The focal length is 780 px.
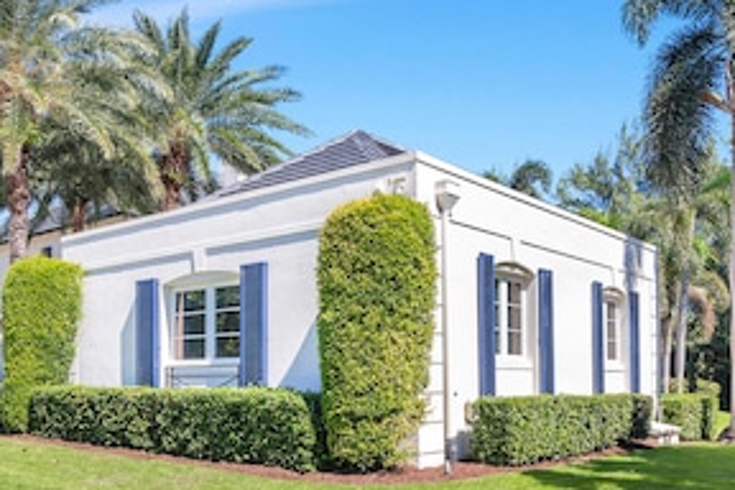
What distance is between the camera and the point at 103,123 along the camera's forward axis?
58.1 feet

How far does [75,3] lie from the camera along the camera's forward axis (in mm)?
18187

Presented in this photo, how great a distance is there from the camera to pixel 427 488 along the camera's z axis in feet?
28.0

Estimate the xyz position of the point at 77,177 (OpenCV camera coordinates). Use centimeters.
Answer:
(-816, -184, 2170)

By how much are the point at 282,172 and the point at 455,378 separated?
5.53 metres

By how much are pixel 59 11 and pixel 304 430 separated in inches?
497

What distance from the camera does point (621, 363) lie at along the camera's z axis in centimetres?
1709

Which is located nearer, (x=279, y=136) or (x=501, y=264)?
(x=501, y=264)

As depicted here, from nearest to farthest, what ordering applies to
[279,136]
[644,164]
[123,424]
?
[123,424]
[644,164]
[279,136]

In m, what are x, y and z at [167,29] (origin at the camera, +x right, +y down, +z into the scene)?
(-5.79, -6.07, 22.82)

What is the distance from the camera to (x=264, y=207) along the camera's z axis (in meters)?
12.8

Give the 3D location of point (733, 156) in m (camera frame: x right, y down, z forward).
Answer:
(8.08, -1.85, 18.13)

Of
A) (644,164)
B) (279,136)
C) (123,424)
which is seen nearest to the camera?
(123,424)

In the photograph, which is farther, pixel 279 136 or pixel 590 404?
pixel 279 136

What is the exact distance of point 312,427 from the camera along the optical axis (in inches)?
385

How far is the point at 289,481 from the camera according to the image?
28.8 ft

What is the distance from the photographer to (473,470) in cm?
1006

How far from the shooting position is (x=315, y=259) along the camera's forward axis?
1193 centimetres

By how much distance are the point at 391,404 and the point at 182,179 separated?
47.9 feet

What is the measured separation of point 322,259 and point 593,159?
76.5 feet

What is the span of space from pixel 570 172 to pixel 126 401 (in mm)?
23921

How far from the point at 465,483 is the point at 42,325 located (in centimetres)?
928
